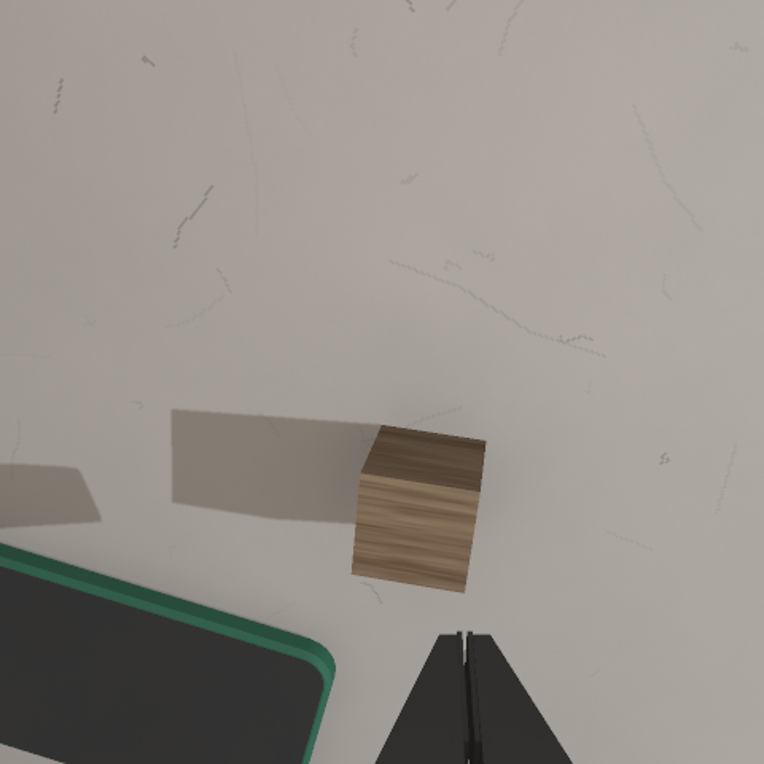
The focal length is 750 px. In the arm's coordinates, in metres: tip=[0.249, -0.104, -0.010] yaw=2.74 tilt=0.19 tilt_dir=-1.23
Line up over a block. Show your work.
Block: at (417, 508)
Where the gripper would land: (478, 519)
Error right in the picture ≈ -0.013 m
Error up in the picture ≈ 0.017 m
Picture right, in the arm's axes = (cos(yaw), sin(yaw)) = (cos(2.74), sin(2.74)) = (-0.920, 0.391)
Picture up, in the arm's axes = (-sin(yaw), cos(yaw)) = (-0.391, -0.920)
Move = error right × picture right + error up × picture up = -0.013 × (-0.920, 0.391) + 0.017 × (-0.391, -0.920) = (0.005, -0.021) m
Goal = tip + move = (0.249, -0.104) + (0.005, -0.021) = (0.254, -0.125) m
Distance to move = √(0.005² + (-0.021)²) = 0.022 m
Lined up already (within 0.02 m)? 0.022 ≥ 0.02, so no
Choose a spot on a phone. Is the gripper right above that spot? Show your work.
Phone: at (107, 664)
Where the gripper would land: (478, 519)
Error right in the picture ≈ -0.106 m
Error up in the picture ≈ -0.053 m
Picture right, in the arm's axes = (cos(yaw), sin(yaw)) = (cos(2.74), sin(2.74)) = (-0.920, 0.391)
Picture up, in the arm's axes = (-sin(yaw), cos(yaw)) = (-0.391, -0.920)
Move = error right × picture right + error up × picture up = -0.106 × (-0.920, 0.391) + (-0.053) × (-0.391, -0.920) = (0.118, 0.007) m
Goal = tip + move = (0.249, -0.104) + (0.118, 0.007) = (0.367, -0.097) m
Distance to move = √(0.118² + 0.007²) = 0.118 m
Lined up (within 0.02 m)? 0.118 ≥ 0.02, so no
